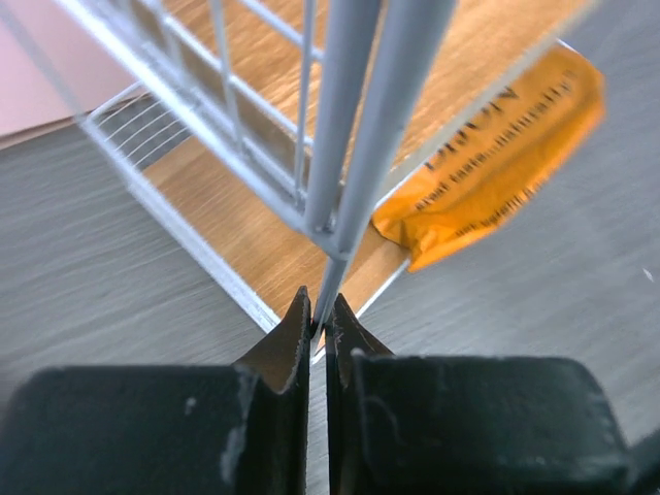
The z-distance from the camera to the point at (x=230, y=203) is 309 mm.
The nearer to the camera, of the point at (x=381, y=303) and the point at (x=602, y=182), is the point at (x=381, y=303).
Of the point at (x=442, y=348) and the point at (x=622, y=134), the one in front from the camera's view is the point at (x=442, y=348).
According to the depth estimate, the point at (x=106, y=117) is 328 mm from the camera.
